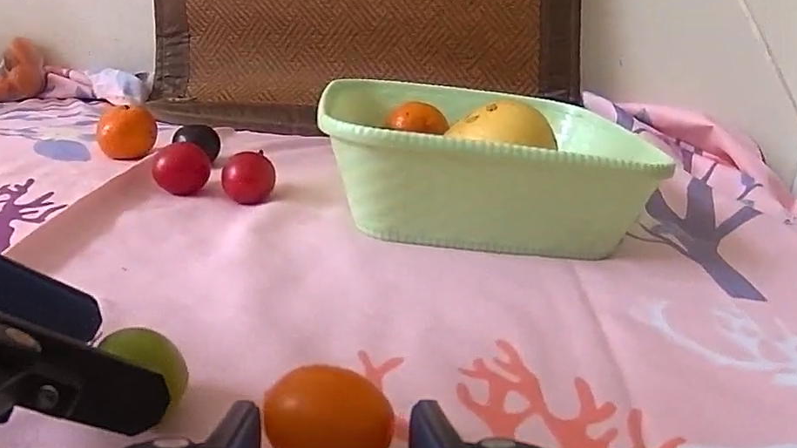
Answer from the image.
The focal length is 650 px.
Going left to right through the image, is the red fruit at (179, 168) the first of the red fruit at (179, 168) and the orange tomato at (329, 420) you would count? Yes
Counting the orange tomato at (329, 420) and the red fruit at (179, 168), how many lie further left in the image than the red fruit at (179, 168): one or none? None
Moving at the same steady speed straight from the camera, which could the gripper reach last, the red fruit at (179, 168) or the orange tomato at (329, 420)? The red fruit
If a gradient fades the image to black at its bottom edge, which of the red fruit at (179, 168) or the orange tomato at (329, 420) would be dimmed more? The orange tomato
